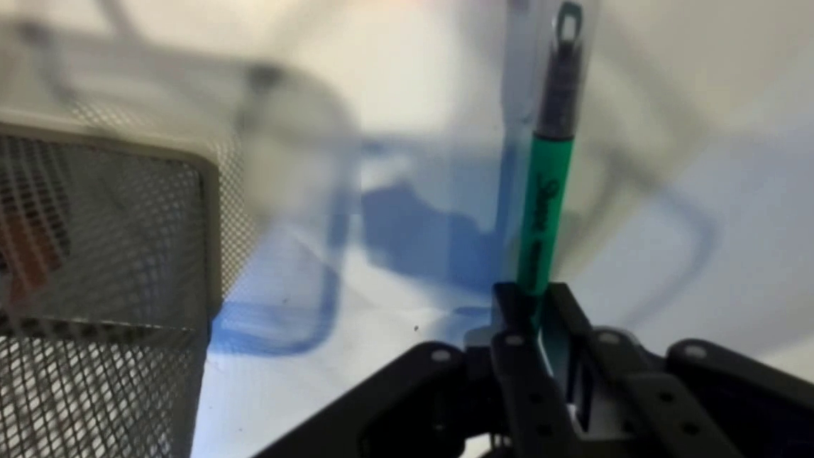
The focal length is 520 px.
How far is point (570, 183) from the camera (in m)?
0.154
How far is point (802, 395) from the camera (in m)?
0.104
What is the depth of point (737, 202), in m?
0.164
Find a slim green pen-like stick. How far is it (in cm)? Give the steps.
Pixel: (547, 205)
Edge pixels: (530, 154), (571, 160)
Span in pixels = sqrt((571 - 530)**2 + (160 - 154)**2) = 41 px
Actual span ~ 1.1 cm
Distance from the camera = focal length * actual span / span in pixels = 520 * 1.1 / 41 = 14.0 cm
